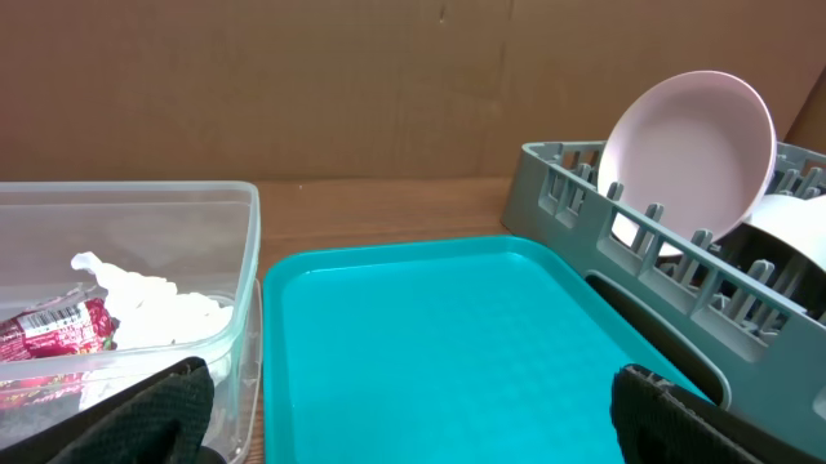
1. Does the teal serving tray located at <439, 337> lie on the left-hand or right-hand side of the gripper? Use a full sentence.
To reach the teal serving tray located at <439, 337>, the hand has to go right.
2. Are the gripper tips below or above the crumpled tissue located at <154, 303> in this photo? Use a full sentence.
The gripper tips appear below the crumpled tissue located at <154, 303> in the photo.
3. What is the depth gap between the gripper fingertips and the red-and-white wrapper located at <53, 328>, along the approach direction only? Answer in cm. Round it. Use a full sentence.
Looking down the gripper's axis, the fingertips are behind the red-and-white wrapper located at <53, 328> by 14 centimeters.
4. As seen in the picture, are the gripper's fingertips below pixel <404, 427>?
No.
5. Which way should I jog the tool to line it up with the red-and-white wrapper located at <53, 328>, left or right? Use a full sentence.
The side of the gripper that the red-and-white wrapper located at <53, 328> is on is the left.
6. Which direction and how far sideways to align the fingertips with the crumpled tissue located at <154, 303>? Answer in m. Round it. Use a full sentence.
To be in line with the crumpled tissue located at <154, 303>, the fingertips should slide 0.18 meters left.
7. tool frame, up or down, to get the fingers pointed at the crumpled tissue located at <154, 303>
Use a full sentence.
To aim directly at the crumpled tissue located at <154, 303>, the end effector must shift, in its own frame, down.
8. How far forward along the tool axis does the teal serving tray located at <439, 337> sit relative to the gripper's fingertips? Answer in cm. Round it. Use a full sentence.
Along the gripper's pointing direction, the teal serving tray located at <439, 337> lies ahead of the fingertips by 20 centimeters.
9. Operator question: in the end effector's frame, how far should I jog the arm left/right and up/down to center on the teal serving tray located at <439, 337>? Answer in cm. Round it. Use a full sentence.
The in-plane displacement from the gripper axis to the teal serving tray located at <439, 337> amounts to 2 centimeters right and 16 centimeters down.
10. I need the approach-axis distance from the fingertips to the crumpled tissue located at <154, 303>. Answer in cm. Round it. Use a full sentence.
The forward distance from the fingertips along the approach axis to the crumpled tissue located at <154, 303> is 17 centimeters.
